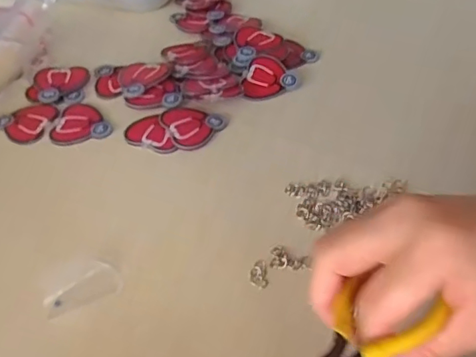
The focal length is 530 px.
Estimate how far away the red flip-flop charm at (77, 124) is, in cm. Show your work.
Edge pixels: (49, 135), (110, 122)
True size: about 5.5 cm
Apparent size = sqrt((110 - 49)^2 + (135 - 122)^2) = 62 px
Distance = focal length * true size / apparent size = 530 * 5.5 / 62 = 47.0 cm
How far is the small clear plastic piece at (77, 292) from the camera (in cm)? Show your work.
Edge pixels: (42, 303), (120, 274)
True size: about 5.5 cm
Apparent size = sqrt((120 - 42)^2 + (303 - 274)^2) = 83 px
Distance = focal length * true size / apparent size = 530 * 5.5 / 83 = 35.1 cm
